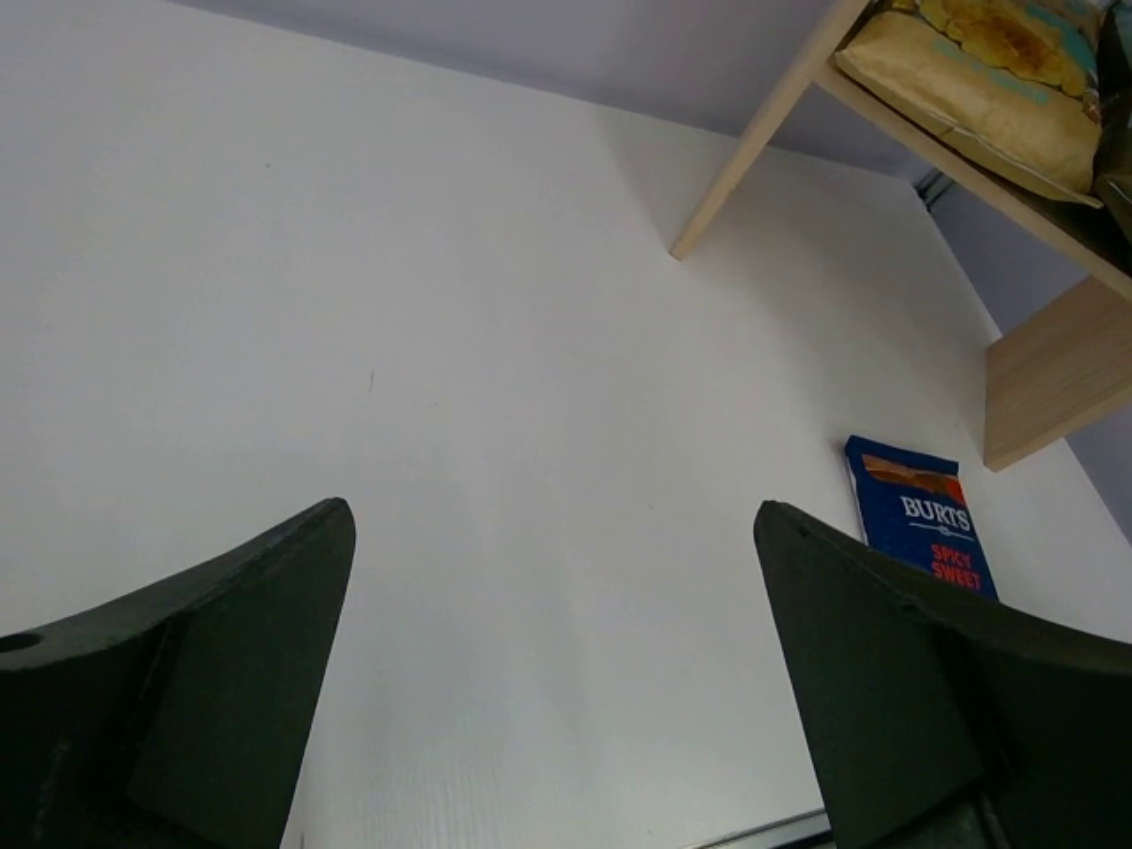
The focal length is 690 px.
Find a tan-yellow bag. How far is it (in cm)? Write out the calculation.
Location: (996, 75)
Opposite edges: (882, 97), (1098, 103)
Apparent size = √((1098 − 882)² + (103 − 97)²) = 216 px
True size ≈ 15.5 cm
Distance from the camera = focal length × true size / apparent size = 690 × 15.5 / 216 = 49.5 cm
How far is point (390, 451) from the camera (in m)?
0.448
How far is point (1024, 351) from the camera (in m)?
0.740
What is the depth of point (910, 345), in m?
0.751
